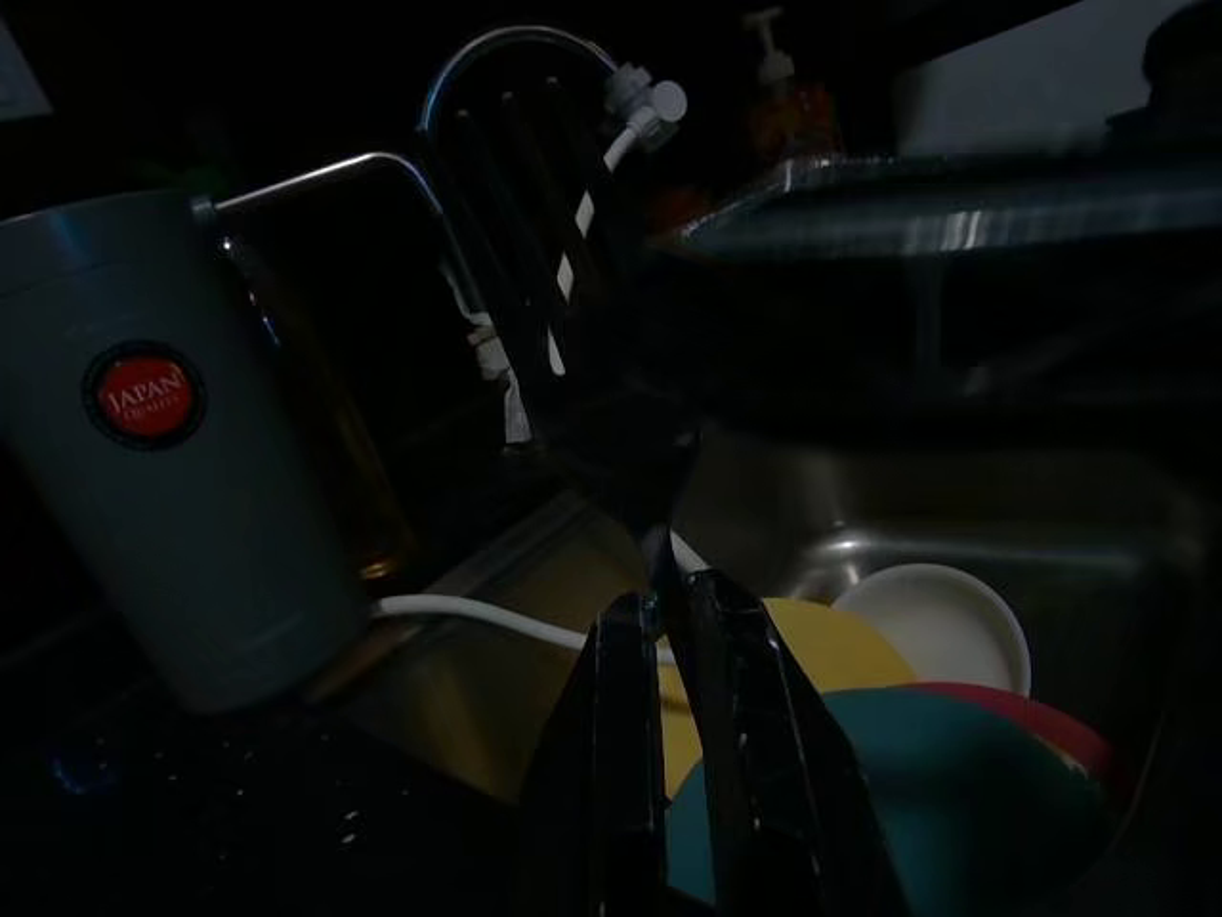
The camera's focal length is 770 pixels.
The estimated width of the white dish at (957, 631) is 7.6 cm.
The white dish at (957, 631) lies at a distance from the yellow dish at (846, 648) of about 7.5 cm.
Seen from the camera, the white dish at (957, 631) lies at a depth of 52.0 cm.
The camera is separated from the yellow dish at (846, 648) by 52.3 cm.
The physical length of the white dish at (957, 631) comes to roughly 11.8 cm.
